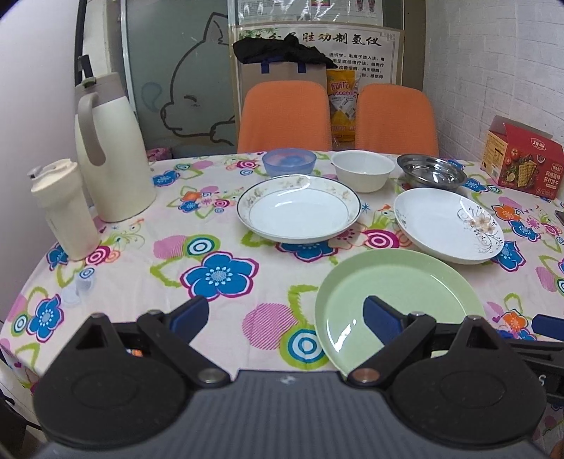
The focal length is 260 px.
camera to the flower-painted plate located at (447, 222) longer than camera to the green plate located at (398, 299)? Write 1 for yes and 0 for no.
1

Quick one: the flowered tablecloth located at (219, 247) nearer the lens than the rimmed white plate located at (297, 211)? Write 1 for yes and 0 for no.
1

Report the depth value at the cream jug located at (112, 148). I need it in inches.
about 13.2 inches

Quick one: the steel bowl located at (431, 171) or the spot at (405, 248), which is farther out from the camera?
the steel bowl located at (431, 171)

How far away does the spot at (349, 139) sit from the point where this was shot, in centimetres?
about 132.7 centimetres

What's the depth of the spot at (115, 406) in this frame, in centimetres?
about 4.0 centimetres

